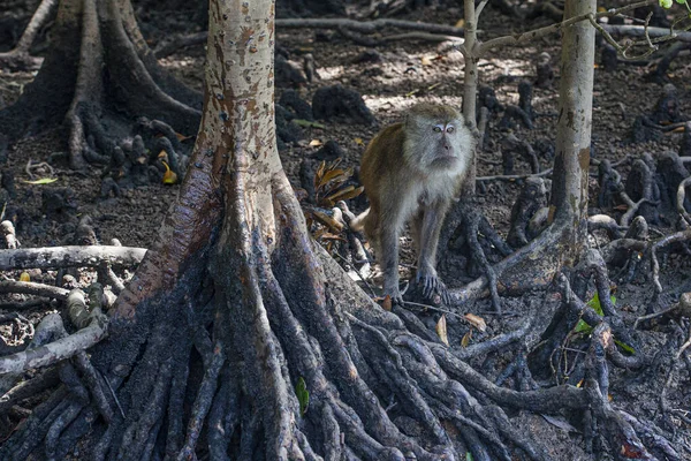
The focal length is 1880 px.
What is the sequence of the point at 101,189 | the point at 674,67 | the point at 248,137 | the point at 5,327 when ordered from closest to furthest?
the point at 248,137
the point at 5,327
the point at 101,189
the point at 674,67

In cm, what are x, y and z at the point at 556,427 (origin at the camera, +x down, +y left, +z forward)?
(100, -108, 961)

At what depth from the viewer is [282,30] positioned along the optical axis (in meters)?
23.1

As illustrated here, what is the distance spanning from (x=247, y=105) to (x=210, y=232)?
762 millimetres

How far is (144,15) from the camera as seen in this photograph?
24.5 meters

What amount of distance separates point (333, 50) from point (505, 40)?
11.2 metres

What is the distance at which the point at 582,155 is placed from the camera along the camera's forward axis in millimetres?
11711

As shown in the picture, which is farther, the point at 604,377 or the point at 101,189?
the point at 101,189

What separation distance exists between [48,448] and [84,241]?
10.7 feet

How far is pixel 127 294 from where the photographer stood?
917 cm

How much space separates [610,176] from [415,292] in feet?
10.2

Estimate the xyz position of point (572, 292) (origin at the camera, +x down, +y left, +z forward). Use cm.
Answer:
(35, -131, 1080)

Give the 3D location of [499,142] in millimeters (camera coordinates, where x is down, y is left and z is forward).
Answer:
(-789, -1377, 16844)

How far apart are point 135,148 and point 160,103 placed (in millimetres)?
1875

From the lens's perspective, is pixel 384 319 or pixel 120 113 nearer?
pixel 384 319

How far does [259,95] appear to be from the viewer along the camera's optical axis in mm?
8687

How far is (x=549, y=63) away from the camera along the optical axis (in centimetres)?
2009

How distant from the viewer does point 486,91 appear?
1777 cm

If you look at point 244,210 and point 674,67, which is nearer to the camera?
point 244,210

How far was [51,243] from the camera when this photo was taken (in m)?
13.1

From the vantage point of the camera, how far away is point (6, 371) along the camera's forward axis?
8242 mm

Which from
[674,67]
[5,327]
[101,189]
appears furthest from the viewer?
[674,67]

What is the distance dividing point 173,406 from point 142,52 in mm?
8472
